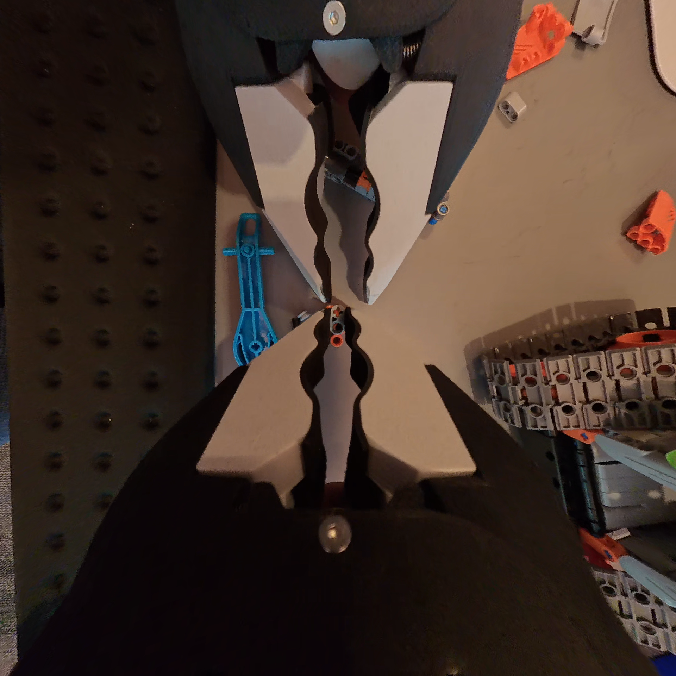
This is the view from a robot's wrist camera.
1. How far is the point at <196, 321> from where the picture was taken (cm)?
15.7 cm
2. What distance separates the point at <605, 309> from the camera (cm)?
19.6 cm
3. Estimate the distance between the camera and the point at <637, 424>. Use cm.
13.0 cm
4. Of the point at <347, 4> and the point at <580, 490>, which one is farther from the camera?
the point at <580, 490>
